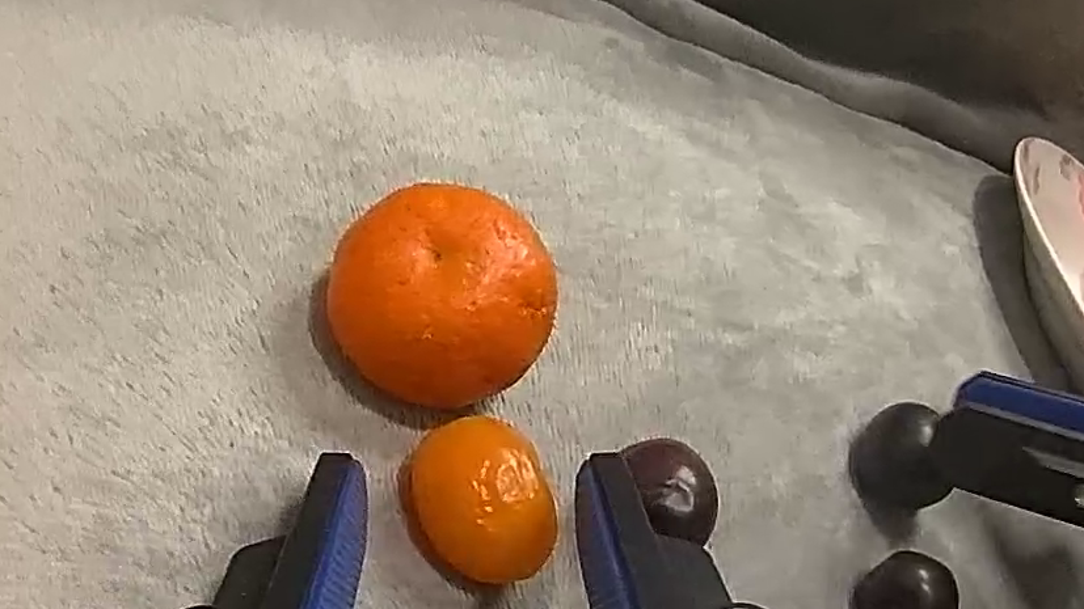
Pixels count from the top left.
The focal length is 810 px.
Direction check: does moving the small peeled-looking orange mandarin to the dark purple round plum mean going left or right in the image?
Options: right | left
right
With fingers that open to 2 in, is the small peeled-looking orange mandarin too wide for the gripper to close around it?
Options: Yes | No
No
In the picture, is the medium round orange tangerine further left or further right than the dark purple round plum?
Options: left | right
left
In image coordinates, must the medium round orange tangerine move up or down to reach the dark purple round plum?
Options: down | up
down
